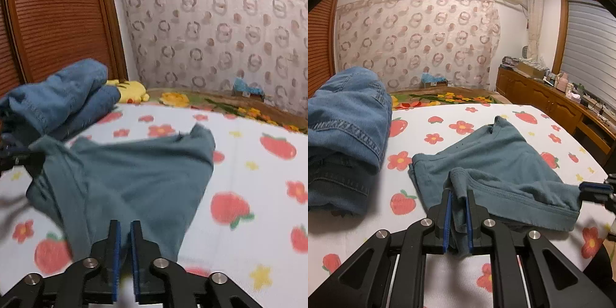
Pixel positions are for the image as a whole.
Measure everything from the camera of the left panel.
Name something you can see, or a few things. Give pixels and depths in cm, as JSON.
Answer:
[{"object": "teal pants", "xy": [142, 178], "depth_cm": 23.6}]

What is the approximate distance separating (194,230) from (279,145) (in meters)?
0.25

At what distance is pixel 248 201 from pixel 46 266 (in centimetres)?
22.0

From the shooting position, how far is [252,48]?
163.5cm

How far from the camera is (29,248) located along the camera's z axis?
0.16 metres

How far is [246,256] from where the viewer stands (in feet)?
0.48

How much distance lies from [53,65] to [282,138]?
1058 millimetres

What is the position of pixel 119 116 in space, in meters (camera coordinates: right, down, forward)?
(-0.073, -0.084, 0.433)

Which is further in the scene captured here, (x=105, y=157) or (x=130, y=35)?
(x=130, y=35)

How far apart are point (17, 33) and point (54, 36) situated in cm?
23.2

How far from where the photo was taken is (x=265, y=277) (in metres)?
0.12

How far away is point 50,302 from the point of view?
0.175 ft

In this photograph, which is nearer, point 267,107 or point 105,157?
point 105,157

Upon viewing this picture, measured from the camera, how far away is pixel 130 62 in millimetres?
2284

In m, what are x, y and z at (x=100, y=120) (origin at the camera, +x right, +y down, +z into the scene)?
(-0.117, -0.076, 0.429)

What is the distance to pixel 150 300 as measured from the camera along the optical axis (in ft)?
0.21

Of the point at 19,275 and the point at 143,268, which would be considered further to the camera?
the point at 19,275

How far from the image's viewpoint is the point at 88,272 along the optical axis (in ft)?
0.22
